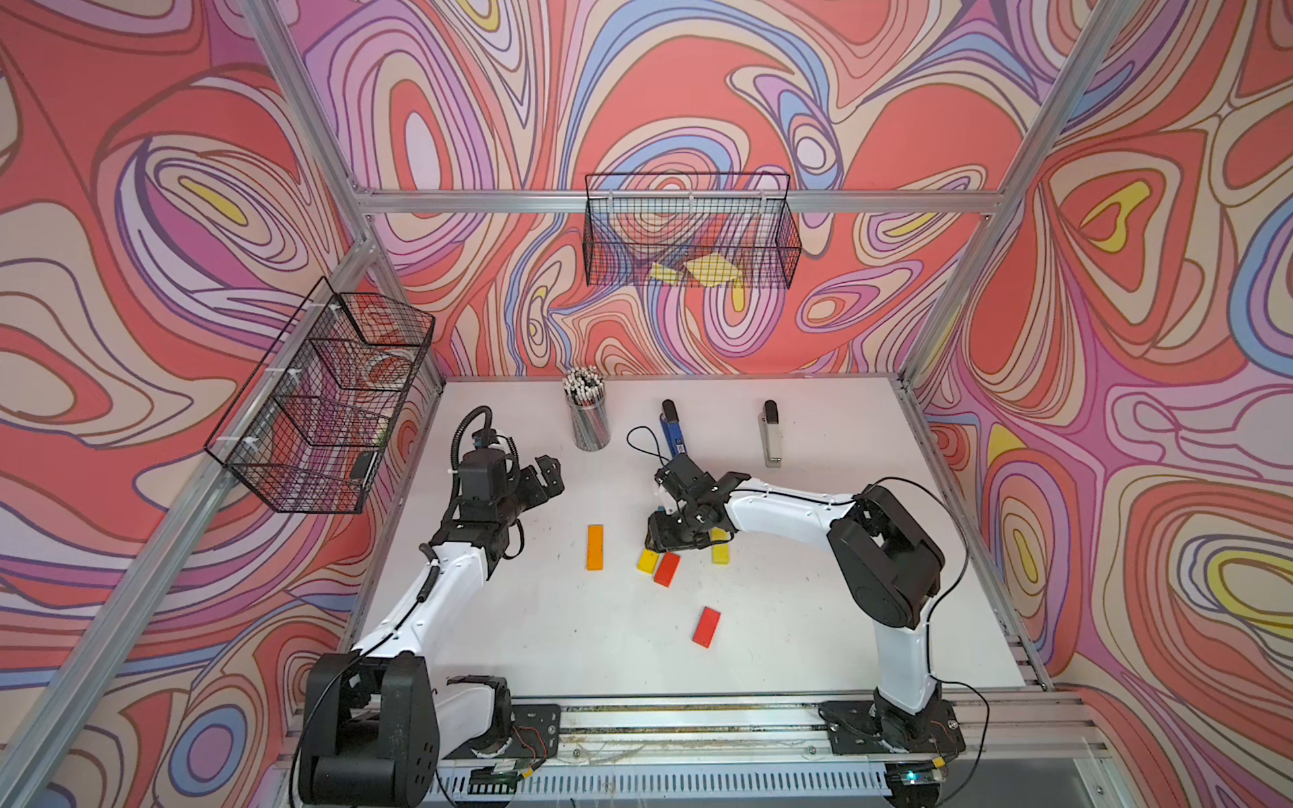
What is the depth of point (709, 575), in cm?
91.2
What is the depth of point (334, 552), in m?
0.858
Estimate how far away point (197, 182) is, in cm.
61.0
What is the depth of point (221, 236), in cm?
64.6
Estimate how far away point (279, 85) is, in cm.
74.7
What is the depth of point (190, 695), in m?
0.594
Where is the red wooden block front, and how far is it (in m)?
(703, 635), 0.838 m
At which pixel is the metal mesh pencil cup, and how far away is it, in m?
(585, 388), 0.956 m
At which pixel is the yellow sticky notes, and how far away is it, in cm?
(714, 271), 92.9 cm
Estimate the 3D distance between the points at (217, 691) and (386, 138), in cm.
86.1
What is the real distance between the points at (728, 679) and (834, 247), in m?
0.849
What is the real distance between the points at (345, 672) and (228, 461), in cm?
36.7
